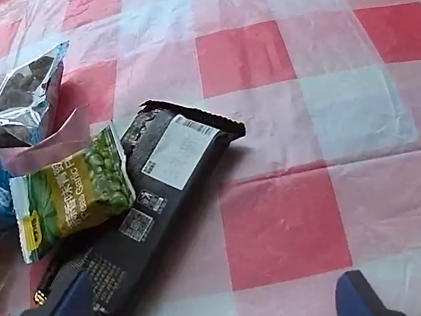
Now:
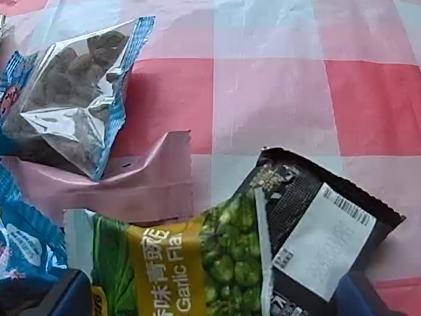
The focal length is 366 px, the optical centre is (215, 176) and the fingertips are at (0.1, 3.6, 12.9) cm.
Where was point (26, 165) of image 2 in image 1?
[0, 149]
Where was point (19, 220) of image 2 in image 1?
out of view
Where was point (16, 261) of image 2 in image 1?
out of view
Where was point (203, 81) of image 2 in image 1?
[110, 75]
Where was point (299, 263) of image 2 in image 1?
[160, 168]
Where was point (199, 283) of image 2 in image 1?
[85, 171]
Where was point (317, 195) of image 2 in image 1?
[171, 122]
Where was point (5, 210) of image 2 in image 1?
out of view
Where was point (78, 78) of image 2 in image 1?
[25, 90]
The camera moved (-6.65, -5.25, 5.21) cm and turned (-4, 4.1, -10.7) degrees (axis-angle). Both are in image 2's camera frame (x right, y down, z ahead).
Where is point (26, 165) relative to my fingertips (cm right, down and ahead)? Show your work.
In image 1: (0, 149)
Lens distortion: too large to triangulate
Estimated depth ≈ 13.7 cm
Right of the camera ≈ -7.8 cm
Down from the camera ≈ -0.5 cm
From the fingertips = (right, down, depth) - fingertips = (-7.8, -0.5, 13.7) - (0.1, 3.6, 12.9) = (-7.9, -4.1, 0.8) cm
Would closing now pinch that exact spot? no
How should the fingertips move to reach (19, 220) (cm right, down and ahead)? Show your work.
In image 1: out of view, so can't triangulate
Estimated depth ≈ 12.0 cm
Right of the camera ≈ -7.2 cm
Down from the camera ≈ 1.6 cm
From the fingertips = (right, down, depth) - fingertips = (-7.2, 1.6, 12.0) - (0.1, 3.6, 12.9) = (-7.3, -2.0, -0.9) cm
Would closing now pinch that exact spot? no
